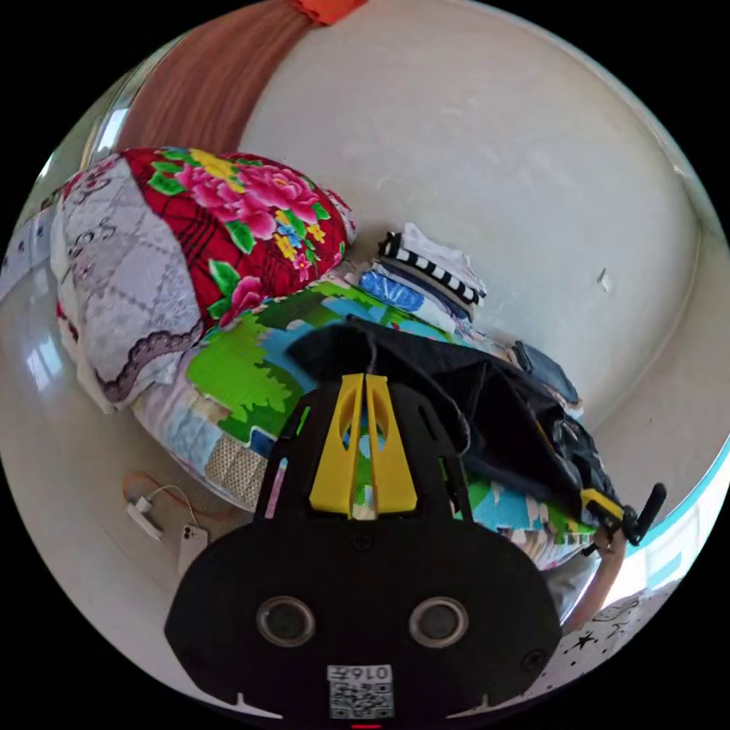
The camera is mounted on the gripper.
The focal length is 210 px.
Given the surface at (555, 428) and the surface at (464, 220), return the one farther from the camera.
The surface at (464, 220)
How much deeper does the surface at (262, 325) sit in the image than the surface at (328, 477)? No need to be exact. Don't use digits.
Thirty-four centimetres
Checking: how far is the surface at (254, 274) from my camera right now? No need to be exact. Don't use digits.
Thirty-six centimetres
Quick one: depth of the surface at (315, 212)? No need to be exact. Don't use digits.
Sixty-five centimetres
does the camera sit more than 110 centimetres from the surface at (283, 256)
No
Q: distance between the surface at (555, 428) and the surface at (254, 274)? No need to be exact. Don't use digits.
One hundred centimetres
